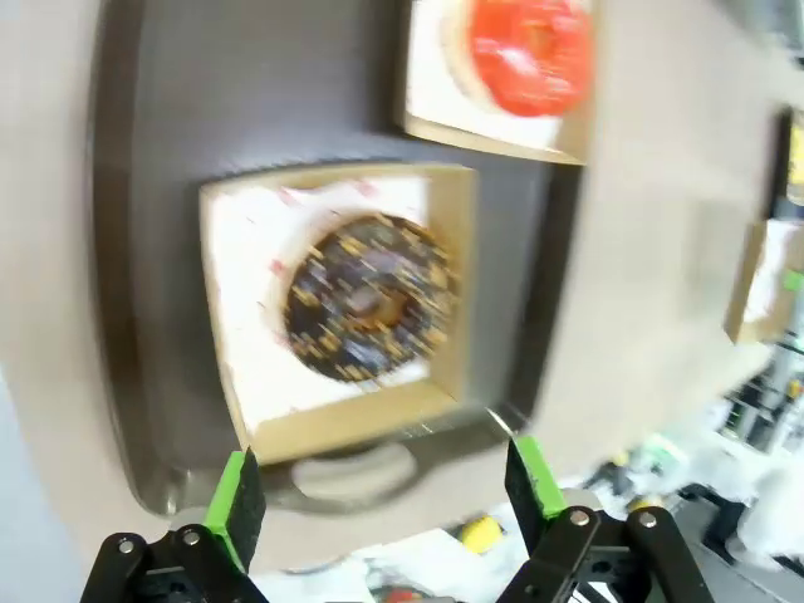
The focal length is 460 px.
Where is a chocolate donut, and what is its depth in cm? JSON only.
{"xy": [369, 300], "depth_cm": 22.9}
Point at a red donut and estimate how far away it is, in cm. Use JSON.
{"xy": [529, 44], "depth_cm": 21.5}
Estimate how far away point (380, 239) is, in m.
0.216
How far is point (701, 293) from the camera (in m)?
0.480
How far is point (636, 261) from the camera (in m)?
0.389
